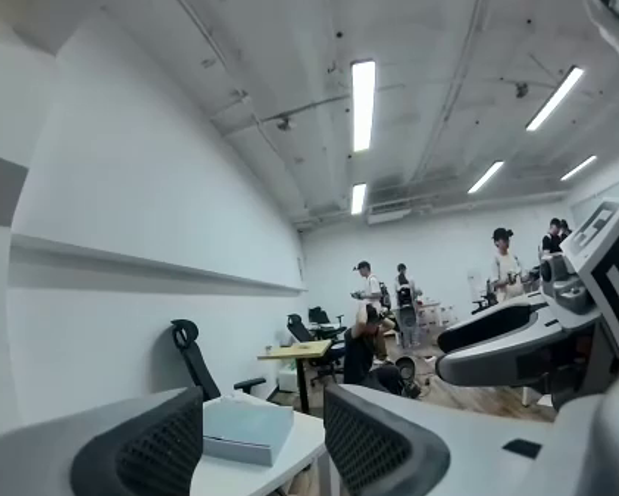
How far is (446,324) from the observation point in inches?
174.57

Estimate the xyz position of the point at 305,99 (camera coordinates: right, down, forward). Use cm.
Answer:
(1.2, -159.8, 222.7)

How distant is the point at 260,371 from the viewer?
2.290 m

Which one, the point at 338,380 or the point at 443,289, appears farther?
the point at 443,289

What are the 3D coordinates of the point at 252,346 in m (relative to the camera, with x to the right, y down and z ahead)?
(-0.607, 1.091, 2.232)

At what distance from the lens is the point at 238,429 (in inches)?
19.08

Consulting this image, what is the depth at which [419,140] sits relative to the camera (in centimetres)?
358.1

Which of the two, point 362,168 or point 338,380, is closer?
point 338,380

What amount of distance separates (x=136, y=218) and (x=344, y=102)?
2674 millimetres

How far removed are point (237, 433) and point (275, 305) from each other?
2928 mm

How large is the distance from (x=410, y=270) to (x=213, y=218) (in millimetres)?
4886

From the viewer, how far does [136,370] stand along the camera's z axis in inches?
31.23

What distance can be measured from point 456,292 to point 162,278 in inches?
232.04

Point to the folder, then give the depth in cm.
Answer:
[244, 431], 47.2 cm

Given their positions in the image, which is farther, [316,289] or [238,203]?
[316,289]

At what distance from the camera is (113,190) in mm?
785

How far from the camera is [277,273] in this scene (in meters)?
3.250

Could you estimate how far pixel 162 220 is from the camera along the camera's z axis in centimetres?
109.9
